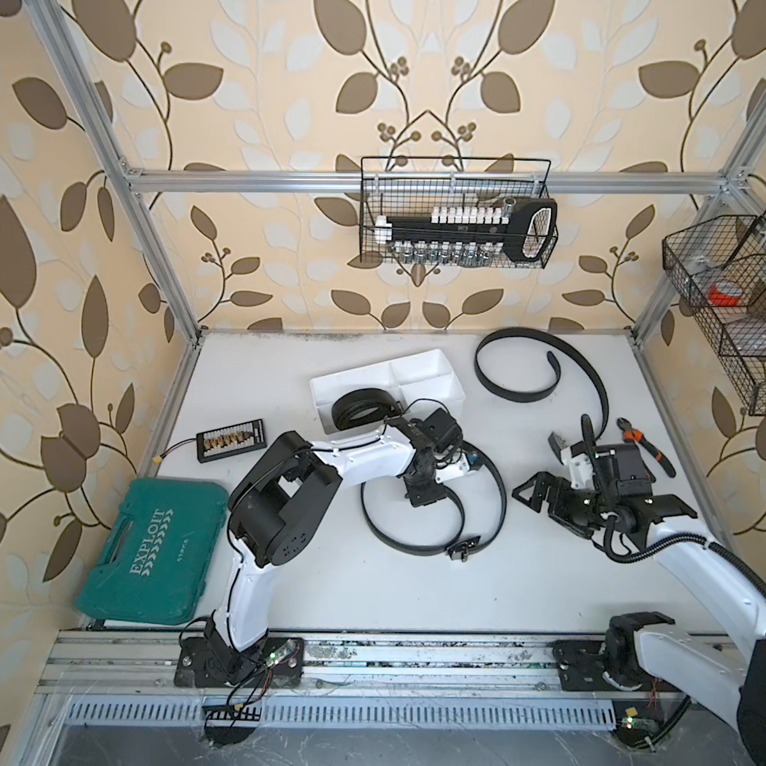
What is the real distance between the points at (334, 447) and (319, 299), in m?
0.68
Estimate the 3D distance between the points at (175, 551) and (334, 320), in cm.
65.2
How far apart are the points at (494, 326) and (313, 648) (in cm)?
85.3
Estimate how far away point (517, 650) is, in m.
0.77
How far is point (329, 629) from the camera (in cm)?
79.2
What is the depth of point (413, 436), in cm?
70.9
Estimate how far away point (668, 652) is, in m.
0.59
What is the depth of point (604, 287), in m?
1.15
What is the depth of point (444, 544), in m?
0.87
